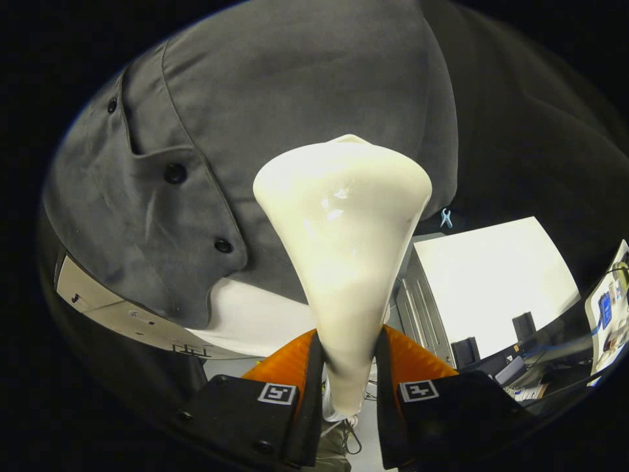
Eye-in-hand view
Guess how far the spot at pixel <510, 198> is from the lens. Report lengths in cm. 58.6
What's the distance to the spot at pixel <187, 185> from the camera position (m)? 0.119
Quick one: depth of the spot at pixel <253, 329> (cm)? 28.0
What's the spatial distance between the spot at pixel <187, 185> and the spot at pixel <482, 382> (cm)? 19.2
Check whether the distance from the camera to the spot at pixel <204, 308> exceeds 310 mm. no
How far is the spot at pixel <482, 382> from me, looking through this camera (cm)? 4.2
